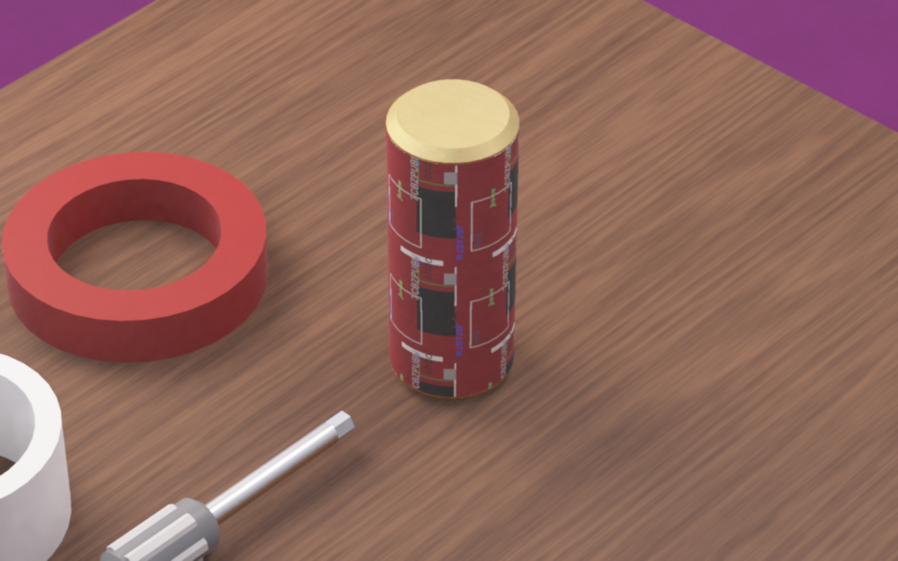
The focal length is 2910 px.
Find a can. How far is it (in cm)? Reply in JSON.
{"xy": [452, 237], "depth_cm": 116.0}
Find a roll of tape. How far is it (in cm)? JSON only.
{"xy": [144, 312], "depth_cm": 122.8}
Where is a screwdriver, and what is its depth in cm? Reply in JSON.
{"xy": [200, 522], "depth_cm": 113.7}
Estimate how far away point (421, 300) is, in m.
1.186
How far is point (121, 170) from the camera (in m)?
1.301
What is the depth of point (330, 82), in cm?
139.1
